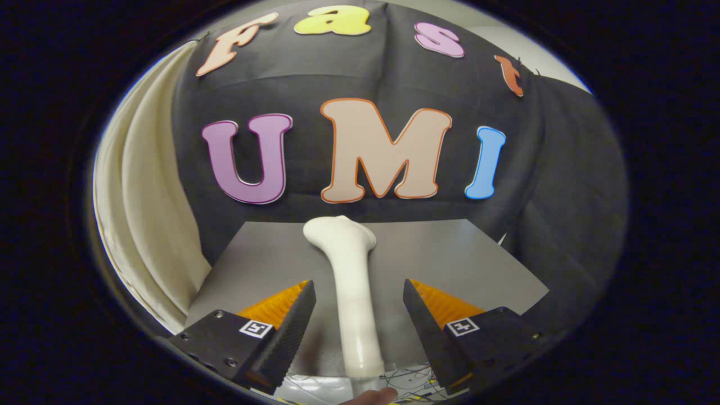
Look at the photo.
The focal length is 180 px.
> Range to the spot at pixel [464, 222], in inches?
It's roughly 16.8in from the lens.
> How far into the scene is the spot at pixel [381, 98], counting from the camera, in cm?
That's 39.6cm.
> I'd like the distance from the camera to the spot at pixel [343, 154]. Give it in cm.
Somewhere near 46.0cm.
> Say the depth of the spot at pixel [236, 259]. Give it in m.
Estimated at 0.235m.
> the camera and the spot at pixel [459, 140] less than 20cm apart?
No
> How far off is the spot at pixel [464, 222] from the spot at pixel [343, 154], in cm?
They're about 37.2cm apart.
